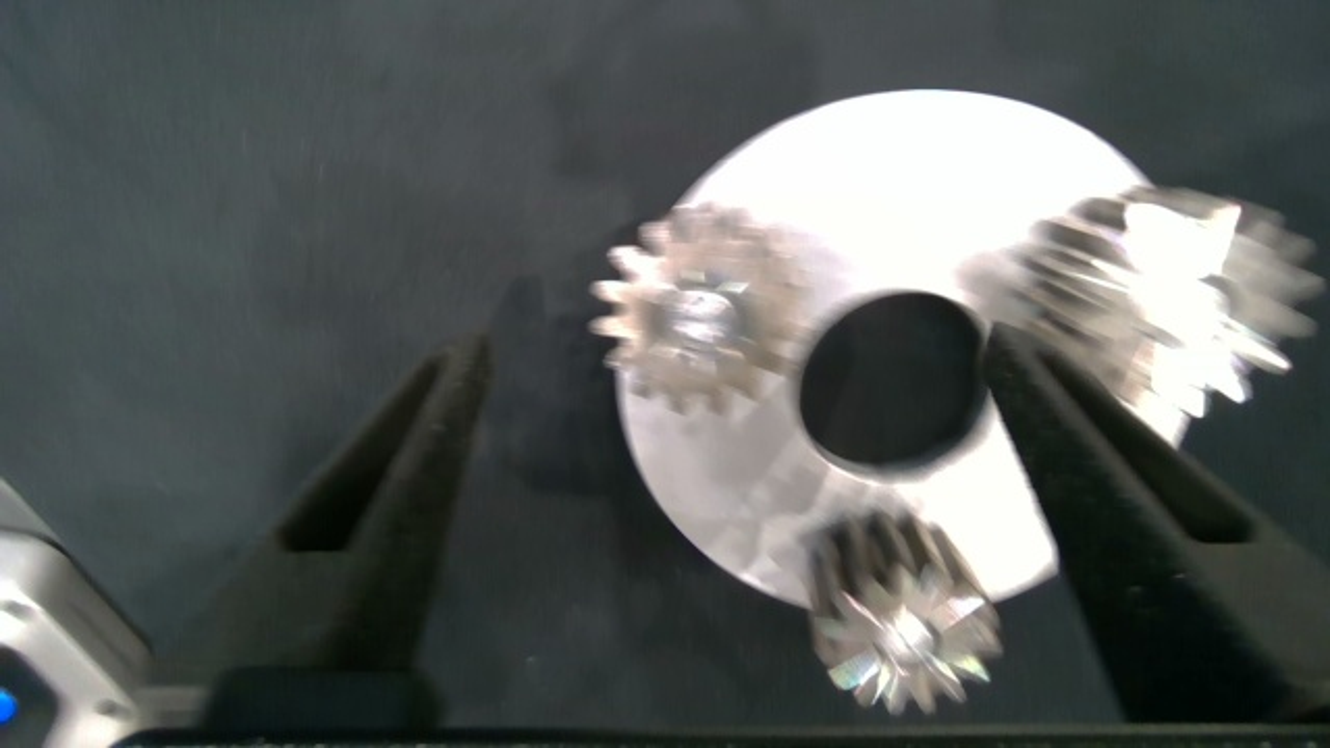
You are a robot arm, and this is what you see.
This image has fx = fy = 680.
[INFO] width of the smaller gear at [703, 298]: 4 cm
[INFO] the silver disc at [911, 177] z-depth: 15 cm
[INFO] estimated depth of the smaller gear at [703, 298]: 15 cm
